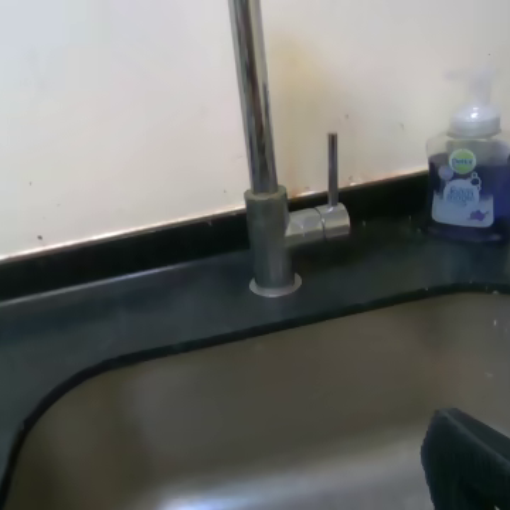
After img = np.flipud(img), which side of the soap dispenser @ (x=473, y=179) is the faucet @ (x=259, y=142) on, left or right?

Left.

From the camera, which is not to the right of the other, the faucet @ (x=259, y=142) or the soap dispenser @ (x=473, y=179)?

The faucet.

